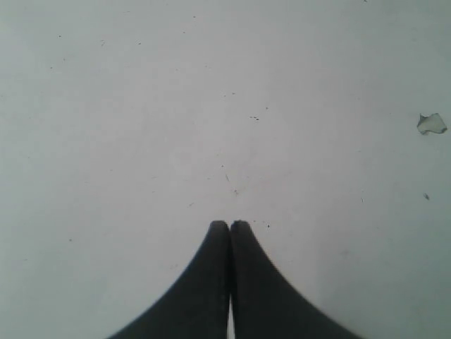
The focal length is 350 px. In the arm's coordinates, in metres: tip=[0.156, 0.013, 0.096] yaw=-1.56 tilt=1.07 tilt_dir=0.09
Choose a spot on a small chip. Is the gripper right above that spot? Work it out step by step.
Small chip: at (431, 124)
Spot straight below the gripper: (256, 337)
Offset right in the picture ≈ 0.149 m
Offset up in the picture ≈ 0.143 m
Picture right, in the arm's axes = (cos(yaw), sin(yaw)) = (cos(-1.56), sin(-1.56)) = (0.011, -1.000)
Picture up, in the arm's axes = (-sin(yaw), cos(yaw)) = (1.000, 0.011)
Move = offset right × picture right + offset up × picture up = 0.149 × (0.011, -1.000) + 0.143 × (1.000, 0.011) = (0.145, -0.147) m
Target = tip + move = (0.156, 0.013) + (0.145, -0.147) = (0.301, -0.134) m
Length of the move = √(0.145² + (-0.147)²) = 0.206 m
Lined up (within 0.02 m)? 0.206 ≥ 0.02, so no
